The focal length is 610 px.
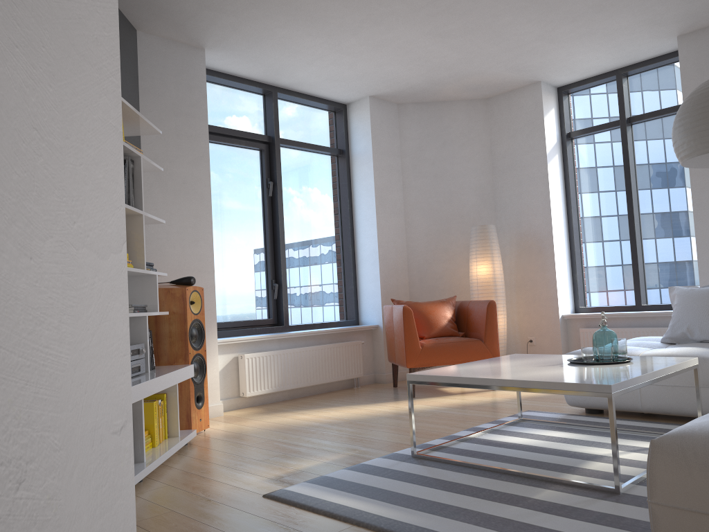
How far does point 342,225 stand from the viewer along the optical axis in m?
6.66

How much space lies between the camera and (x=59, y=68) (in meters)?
0.32

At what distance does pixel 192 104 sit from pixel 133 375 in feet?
8.13

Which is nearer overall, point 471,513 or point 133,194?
point 471,513

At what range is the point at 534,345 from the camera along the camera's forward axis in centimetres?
635

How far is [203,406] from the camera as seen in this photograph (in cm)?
424

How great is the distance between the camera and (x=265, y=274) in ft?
19.4

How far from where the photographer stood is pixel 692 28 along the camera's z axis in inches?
206

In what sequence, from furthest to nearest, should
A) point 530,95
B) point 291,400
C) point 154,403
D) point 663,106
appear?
point 530,95, point 663,106, point 291,400, point 154,403

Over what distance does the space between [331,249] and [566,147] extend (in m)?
2.69

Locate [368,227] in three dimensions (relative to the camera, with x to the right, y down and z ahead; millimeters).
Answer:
(149, -404, 6451)

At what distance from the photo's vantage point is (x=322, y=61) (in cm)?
549

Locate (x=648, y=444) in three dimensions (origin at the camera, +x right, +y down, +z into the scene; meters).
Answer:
(1.53, 0.93, 3.20)

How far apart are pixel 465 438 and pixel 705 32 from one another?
4144 millimetres

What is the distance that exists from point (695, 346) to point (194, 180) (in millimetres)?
3823

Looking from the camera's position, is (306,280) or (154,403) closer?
(154,403)

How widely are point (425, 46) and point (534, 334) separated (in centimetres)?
308

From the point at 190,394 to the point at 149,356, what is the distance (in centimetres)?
51

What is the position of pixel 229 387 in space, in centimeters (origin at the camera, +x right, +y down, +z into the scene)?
(-105, 102, 515)

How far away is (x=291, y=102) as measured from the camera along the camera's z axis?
6306mm

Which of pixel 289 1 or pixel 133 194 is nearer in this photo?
pixel 133 194

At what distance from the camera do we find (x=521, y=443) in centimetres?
337

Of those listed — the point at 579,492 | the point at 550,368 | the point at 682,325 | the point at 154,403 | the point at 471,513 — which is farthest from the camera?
the point at 682,325
